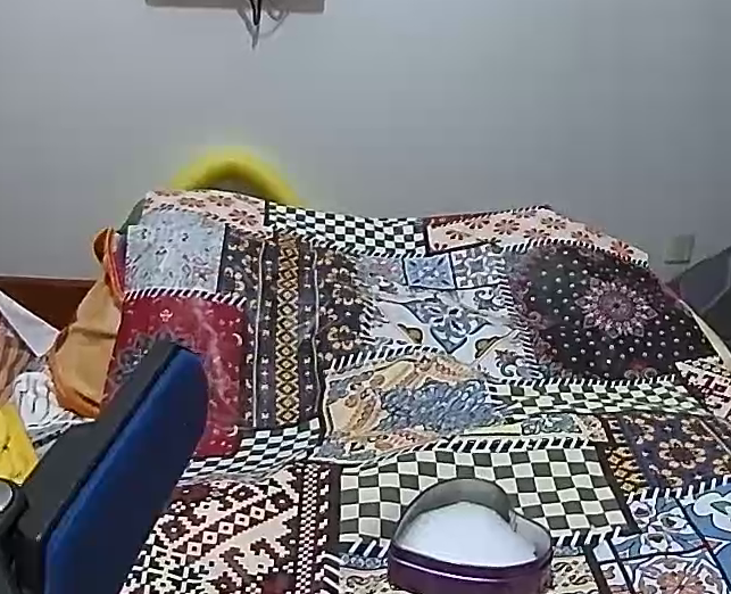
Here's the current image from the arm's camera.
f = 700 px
[INFO] the surface at [83, 140] depth value: 5.1 feet.
[INFO] the surface at [304, 410] depth value: 2.5 feet.
[INFO] the surface at [505, 54] depth value: 5.2 feet.
[INFO] the surface at [688, 24] depth value: 5.2 feet.
[INFO] the surface at [212, 96] depth value: 5.1 feet.
[INFO] the surface at [408, 443] depth value: 1.9 feet.
[INFO] the surface at [676, 403] z distance from camera: 2.5 feet.
